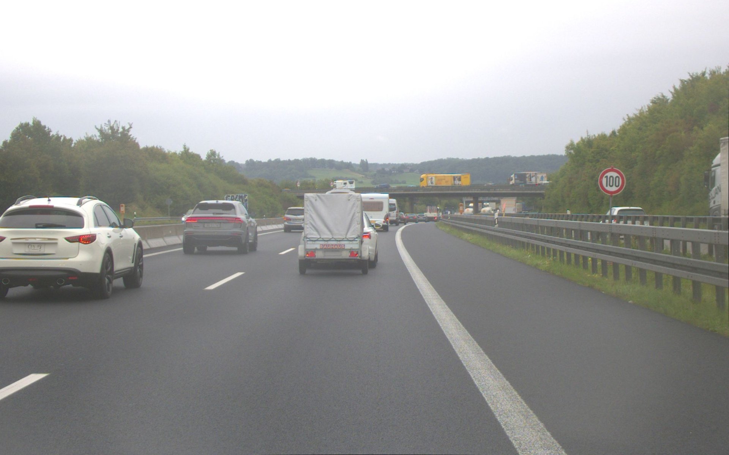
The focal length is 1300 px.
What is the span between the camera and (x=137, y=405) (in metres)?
9.87

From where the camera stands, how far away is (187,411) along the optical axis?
9.56m

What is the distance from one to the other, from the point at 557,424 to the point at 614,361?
3.70 meters

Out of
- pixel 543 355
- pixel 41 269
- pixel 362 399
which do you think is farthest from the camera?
pixel 41 269

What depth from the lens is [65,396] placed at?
33.6ft

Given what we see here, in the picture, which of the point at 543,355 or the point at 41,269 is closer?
the point at 543,355

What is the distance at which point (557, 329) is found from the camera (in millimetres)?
16164

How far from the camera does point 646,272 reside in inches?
1018

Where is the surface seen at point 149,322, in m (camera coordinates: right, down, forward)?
(-2.70, 1.26, 16.53)

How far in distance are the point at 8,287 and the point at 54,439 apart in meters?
12.5

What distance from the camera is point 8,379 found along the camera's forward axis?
11.1 m

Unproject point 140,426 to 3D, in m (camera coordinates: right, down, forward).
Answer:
(-1.51, 1.39, 8.89)

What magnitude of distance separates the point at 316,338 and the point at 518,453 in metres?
6.86

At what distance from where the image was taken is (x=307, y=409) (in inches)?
382

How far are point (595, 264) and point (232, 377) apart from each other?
2016 cm

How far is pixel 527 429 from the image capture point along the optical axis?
8854mm

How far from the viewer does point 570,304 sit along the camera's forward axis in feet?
66.1

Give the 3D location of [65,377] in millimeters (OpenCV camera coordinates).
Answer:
(-2612, 1356, 11473)

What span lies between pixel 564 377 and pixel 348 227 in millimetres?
16454

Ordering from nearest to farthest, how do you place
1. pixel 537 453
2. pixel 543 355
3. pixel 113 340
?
pixel 537 453 < pixel 543 355 < pixel 113 340

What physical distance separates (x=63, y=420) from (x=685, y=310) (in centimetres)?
1175

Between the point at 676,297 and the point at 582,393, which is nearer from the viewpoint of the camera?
the point at 582,393

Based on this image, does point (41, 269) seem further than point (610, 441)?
Yes
